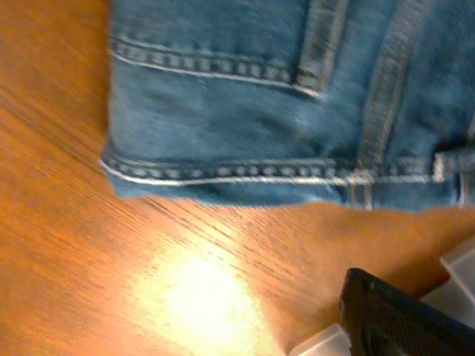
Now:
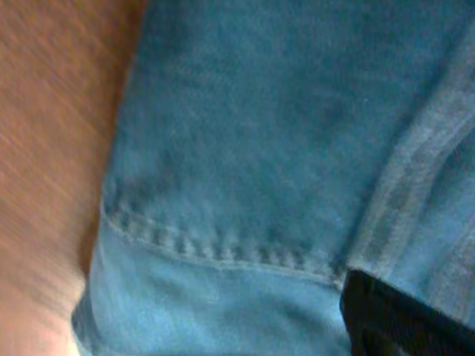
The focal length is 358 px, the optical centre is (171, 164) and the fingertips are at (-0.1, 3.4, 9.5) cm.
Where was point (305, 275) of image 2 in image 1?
[269, 84]
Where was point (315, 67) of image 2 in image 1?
out of view
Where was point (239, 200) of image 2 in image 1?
[206, 16]
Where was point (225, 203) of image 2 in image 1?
[195, 19]
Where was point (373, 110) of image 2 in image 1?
out of view
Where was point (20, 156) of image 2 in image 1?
[48, 29]
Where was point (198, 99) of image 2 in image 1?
out of view
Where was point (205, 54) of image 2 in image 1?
out of view
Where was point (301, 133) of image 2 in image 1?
out of view
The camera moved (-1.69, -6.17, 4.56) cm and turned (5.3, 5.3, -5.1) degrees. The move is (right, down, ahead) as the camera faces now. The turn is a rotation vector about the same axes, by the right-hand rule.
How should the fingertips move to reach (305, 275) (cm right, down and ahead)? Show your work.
Same point in image 1: (269, 84)
Lens distortion: small
With the camera's turn undone = (269, 84) rotated by (-5.3, -5.3, 5.1) degrees = (238, 127)
Shift in y = 127 − 275 = -148 px
Pixels from centre = 127 − 164 = -37 px
Depth = (focal length × move down − pixels from centre × move ahead) ÷ shift = (358 × (-6.17) − (-37) × 4.56) ÷ (-148) = (-2208.86 − (-168.72)) ÷ (-148) = -2040.14 ÷ (-148) = 13.8 cm
Right of the camera = (x − centre x) × depth ÷ focal length = (305 − 171) × 13.8 ÷ 358 = 5.2 cm
Down from the camera = (y − centre y) × depth ÷ focal length = (275 − 164) × 13.8 ÷ 358 = 4.3 cm
Offset = (right, down, depth) − fingertips = (5.2, 4.3, 13.8) − (-0.1, 3.4, 9.5) = (5.3, 0.9, 4.3) cm
Between the fingers? no
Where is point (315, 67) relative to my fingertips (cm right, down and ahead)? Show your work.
Same point in image 1: out of view, so can't triangulate
Estimated depth ≈ 10.3 cm
Right of the camera = (x − centre x) × depth ÷ focal length = (315 − 171) × 10.3 ÷ 358 = 4.1 cm
Down from the camera = (y − centre y) × depth ÷ focal length = (67 − 164) × 10.3 ÷ 358 = -2.8 cm
Offset = (right, down, depth) − fingertips = (4.1, -2.8, 10.3) − (-0.1, 3.4, 9.5) = (4.2, -6.2, 0.8) cm
Between the fingers? no
